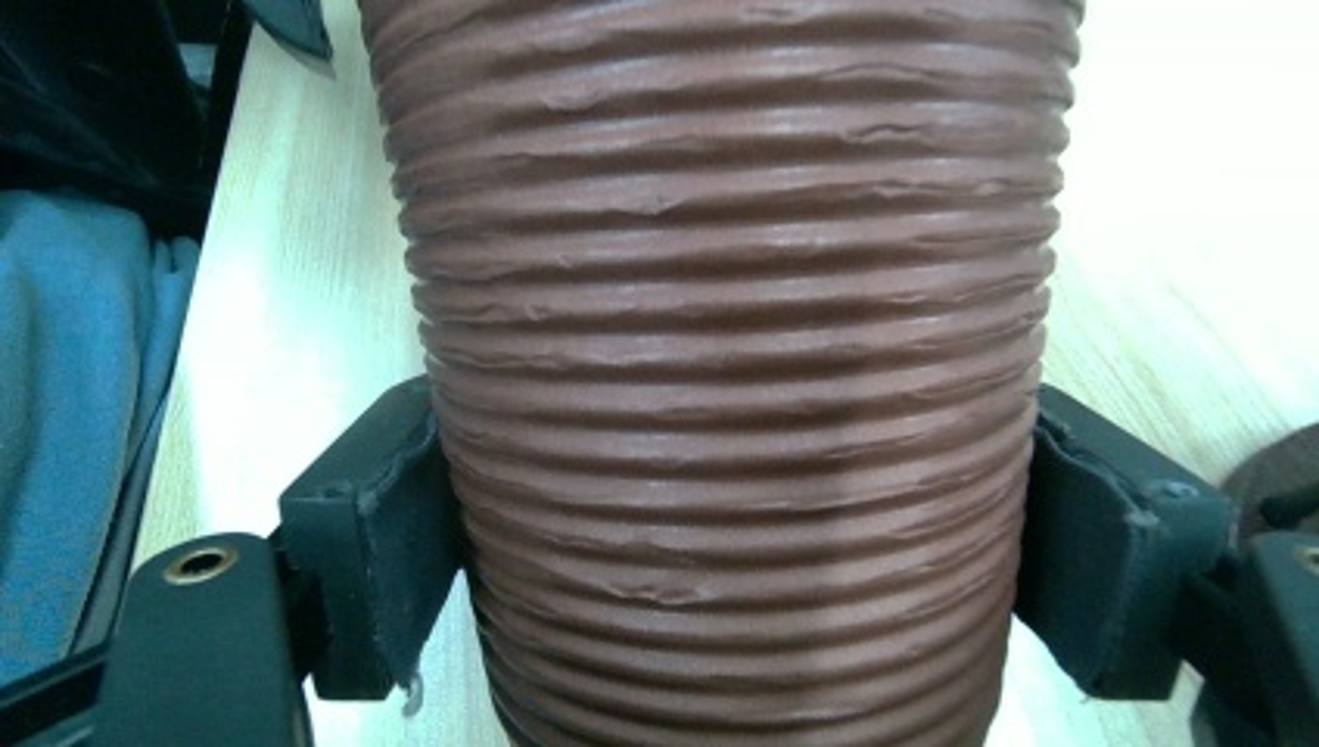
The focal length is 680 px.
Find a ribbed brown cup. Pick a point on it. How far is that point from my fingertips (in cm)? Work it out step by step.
Where the fingertips would meet: pixel (711, 412), depth ≈ 11.2 cm
Ribbed brown cup: pixel (726, 188), depth ≈ 4.9 cm
Forward = object depth − fingertip depth = 4.9 − 11.2 = -6.3 cm
Right of the fingertips ≈ -0.4 cm
Down from the fingertips ≈ -2.0 cm
Total distance = √(forward² + right² + down²) = √((-6.3)² + (-0.4)² + (-2.0)²) = 6.6 cm
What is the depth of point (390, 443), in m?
0.074
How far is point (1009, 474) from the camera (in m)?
0.067
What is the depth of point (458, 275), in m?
0.060
